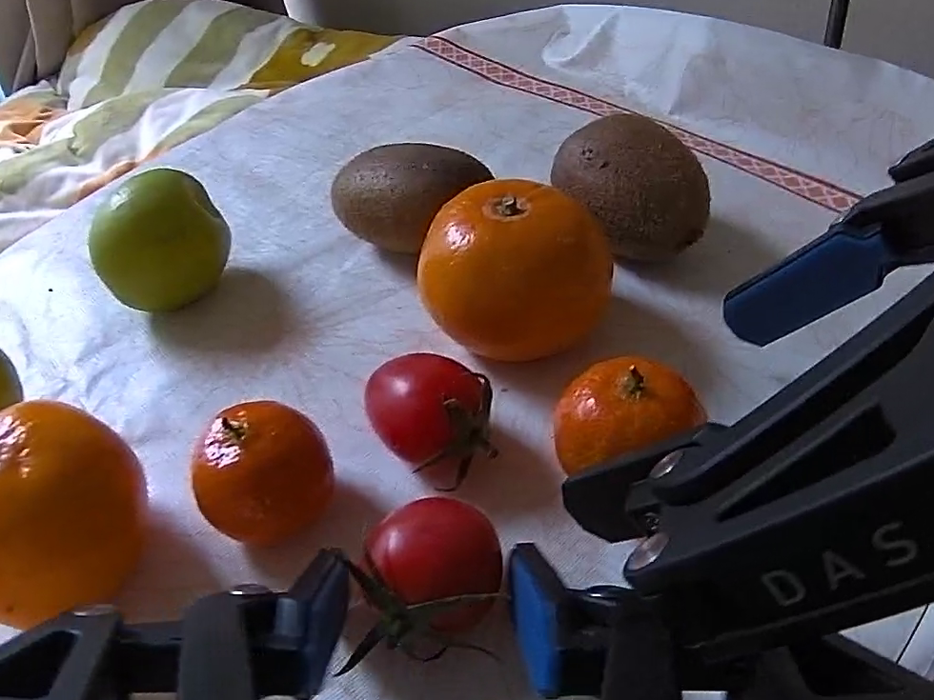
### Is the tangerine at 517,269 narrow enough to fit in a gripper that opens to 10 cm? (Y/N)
Y.

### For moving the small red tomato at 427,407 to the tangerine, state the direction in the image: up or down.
Up.

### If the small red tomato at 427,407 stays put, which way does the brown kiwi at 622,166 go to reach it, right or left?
Left.

